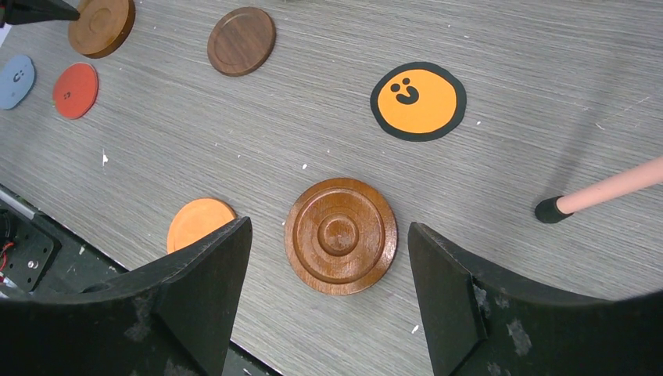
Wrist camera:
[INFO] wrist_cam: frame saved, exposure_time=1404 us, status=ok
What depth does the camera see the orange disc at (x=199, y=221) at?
Roughly 366 mm.

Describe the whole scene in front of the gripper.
Several round, coaster-like discs are spread over a grey wood-grain surface, some wooden and others orange, red or blue. Two black gripper fingers reach in from the bottom, and a pink rod with a black tip comes in from the right. Dark equipment shows at the lower left.

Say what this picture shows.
A gripper's view of assorted round discs scattered on a grey wood-grain surface, with a black-tipped pink rod at the right.

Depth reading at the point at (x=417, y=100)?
Somewhere near 329 mm.

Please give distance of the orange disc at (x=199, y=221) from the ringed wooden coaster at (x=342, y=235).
Best guess: 160 mm.

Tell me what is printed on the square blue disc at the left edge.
The blue disc at the left edge is round rather than square, and it has small dark marks on it.

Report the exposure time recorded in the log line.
The recorded exposure time is 1404 us.

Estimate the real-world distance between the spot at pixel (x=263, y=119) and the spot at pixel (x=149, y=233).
~187 mm

